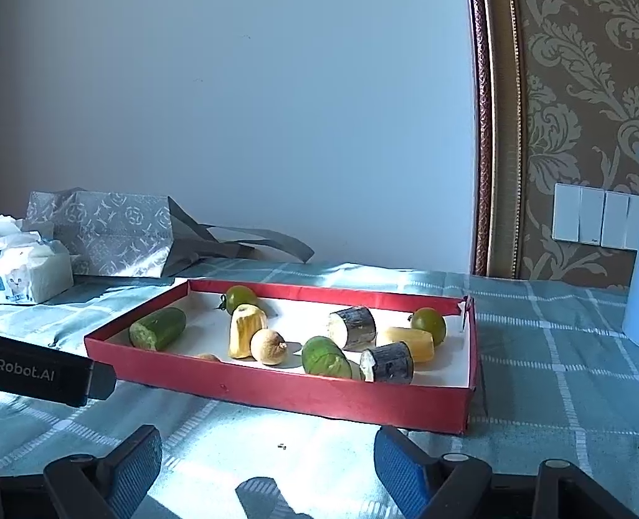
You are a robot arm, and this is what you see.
Q: Estimate depth: pixel (x=331, y=517).
A: 21.5 cm
Q: Between pixel (x=250, y=294) and pixel (x=441, y=95), what's the distance?
A: 51.0 cm
Q: Next, the distance between pixel (x=144, y=419) and pixel (x=352, y=316).
A: 20.0 cm
Q: what is distance between pixel (x=236, y=416) and pixel (x=331, y=517)
A: 12.0 cm
